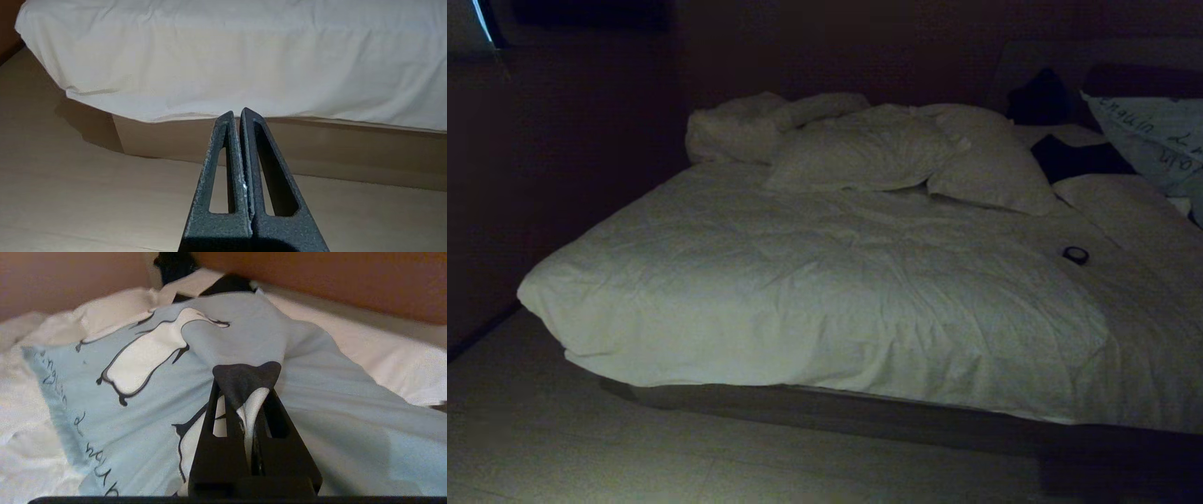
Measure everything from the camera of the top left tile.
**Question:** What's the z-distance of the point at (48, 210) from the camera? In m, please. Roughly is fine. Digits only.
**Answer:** 0.88

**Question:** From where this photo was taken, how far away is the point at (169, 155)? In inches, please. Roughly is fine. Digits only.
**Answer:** 40

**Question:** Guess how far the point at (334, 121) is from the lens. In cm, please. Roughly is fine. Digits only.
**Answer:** 74

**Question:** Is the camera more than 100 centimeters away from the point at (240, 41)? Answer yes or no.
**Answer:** No

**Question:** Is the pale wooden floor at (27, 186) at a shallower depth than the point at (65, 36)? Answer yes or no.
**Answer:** No

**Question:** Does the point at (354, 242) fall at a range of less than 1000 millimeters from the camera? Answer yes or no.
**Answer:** Yes

